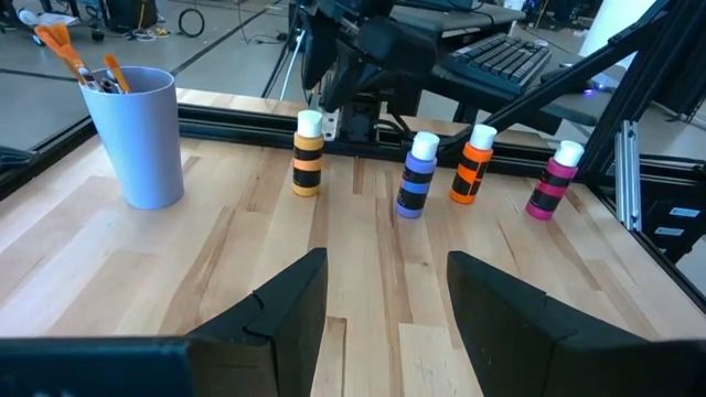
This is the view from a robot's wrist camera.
Operator: Follow the gripper's pointing line: does it get within 1.6 inches of the purple bottle @ <420, 164>?
A: No B: Yes
Robot: A: No
Operator: Give the along-axis distance from the fingertip plane to the purple bottle @ <420, 164>.
A: 7 inches B: 11 inches
Robot: B: 11 inches
